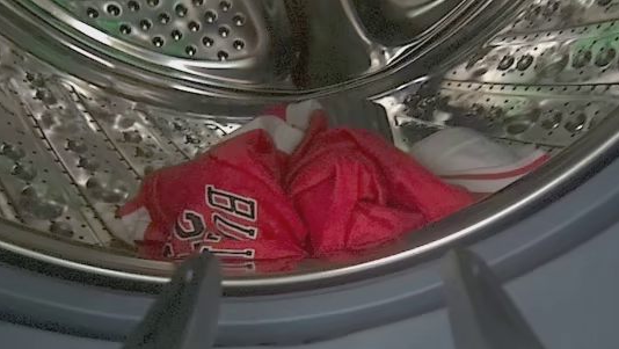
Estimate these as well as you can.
I'd like the distance from the camera to the clothes seen at (290, 203).

Somewhere near 26.9 centimeters.

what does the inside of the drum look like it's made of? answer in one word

metal

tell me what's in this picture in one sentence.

a red jersey with black and white lettering lies in a shiny washing machine drum, next to some white fabric with a red stripe, with two gripper fingers at the bottom of the view.

Measure the straight-line distance from the spot at (591, 187) to the spot at (611, 320).

Around 5.5 centimeters, point to point.

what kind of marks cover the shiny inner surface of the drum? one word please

holes

